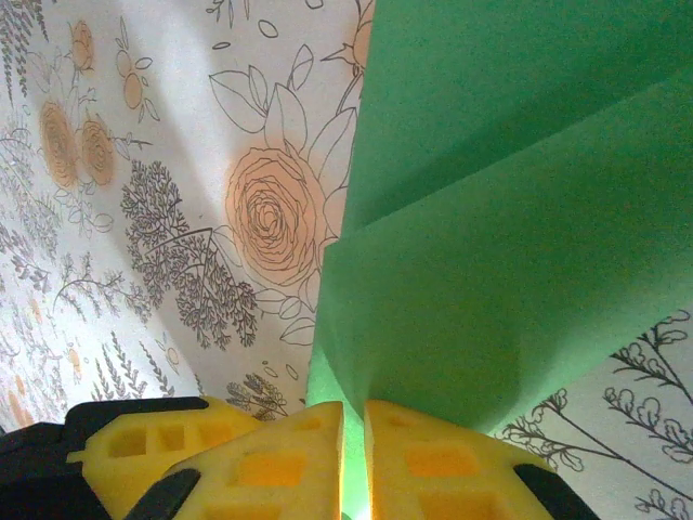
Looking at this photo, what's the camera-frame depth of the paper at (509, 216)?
I'd estimate 2.5 inches.
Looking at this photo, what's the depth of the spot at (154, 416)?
I'd estimate 5.0 inches.
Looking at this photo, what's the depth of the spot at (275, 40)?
I'd estimate 4.1 inches.
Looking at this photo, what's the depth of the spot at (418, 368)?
I'd estimate 3.1 inches.
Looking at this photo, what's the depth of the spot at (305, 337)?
I'd estimate 4.7 inches.
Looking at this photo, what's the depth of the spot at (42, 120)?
I'd estimate 8.0 inches.
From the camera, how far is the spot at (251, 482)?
Approximately 2.7 inches.
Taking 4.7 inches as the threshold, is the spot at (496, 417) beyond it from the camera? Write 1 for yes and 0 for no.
0
